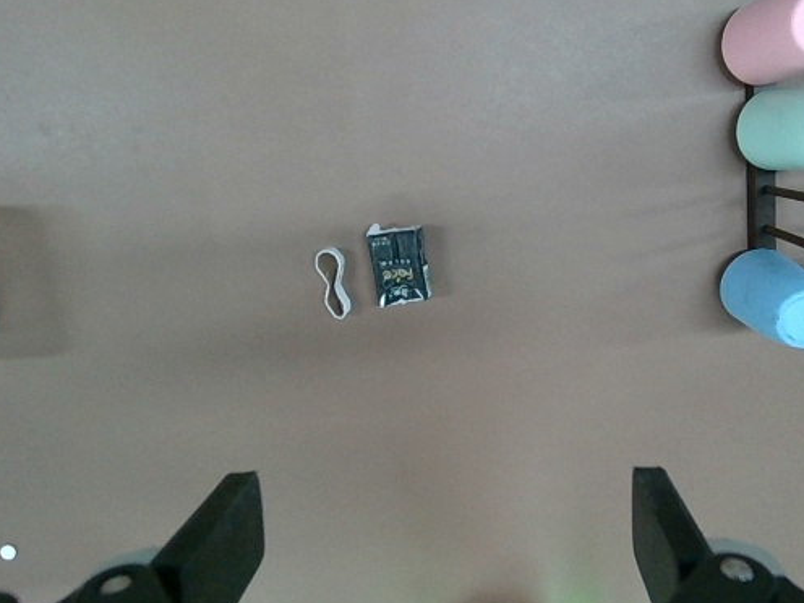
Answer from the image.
Teleop here, how wide is the black printed packet at (397, 248) so I can set the jaws? 5.1 cm
How far into the scene is the black printed packet at (397, 248), counting from the camera? 60.3 cm
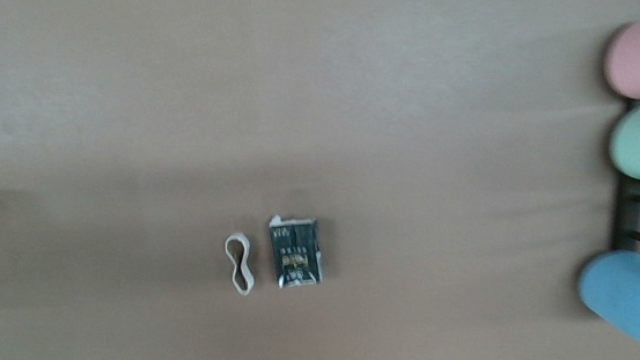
How far into the scene is the black printed packet at (295, 245), counting from the camera? 49.5 cm
